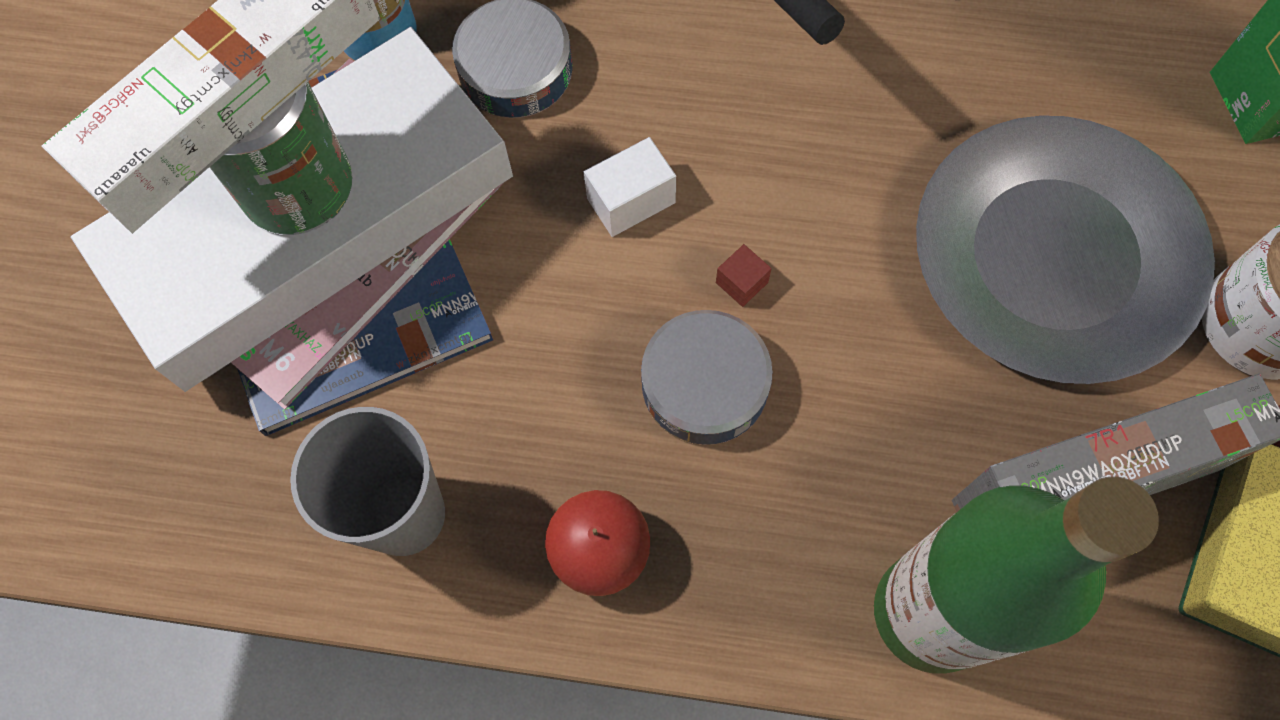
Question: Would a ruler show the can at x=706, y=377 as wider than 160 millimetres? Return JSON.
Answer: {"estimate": false}

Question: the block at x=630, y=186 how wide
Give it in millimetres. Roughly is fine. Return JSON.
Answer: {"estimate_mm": 59}

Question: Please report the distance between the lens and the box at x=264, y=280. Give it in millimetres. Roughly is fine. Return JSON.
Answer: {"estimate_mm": 708}

